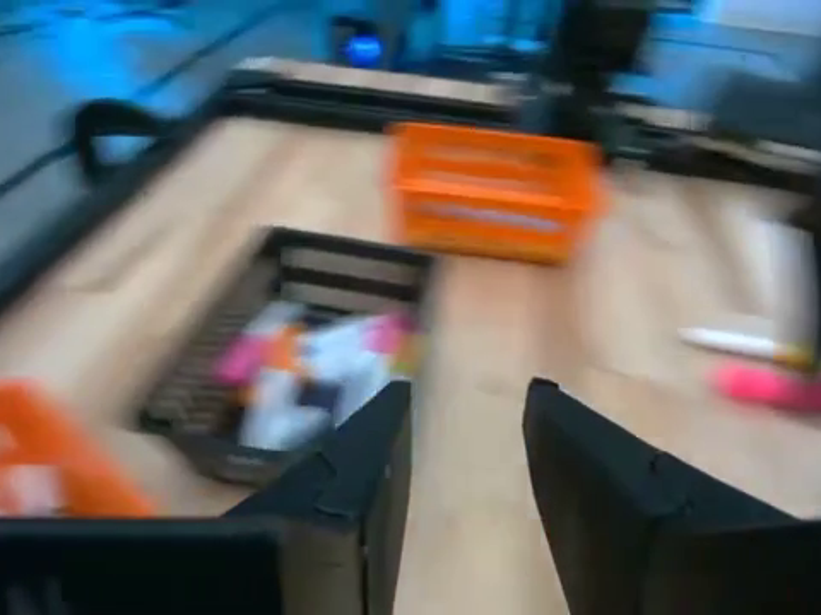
Operator: In this frame, does nudging the gripper right put more distance between it and the orange basket at pixel (537,204)? (Y/N)
Robot: N.
Operator: The orange basket at pixel (537,204) is the target. Which way does the black basket at pixel (346,275) have to move in the image to reach it, right or left?
Robot: right
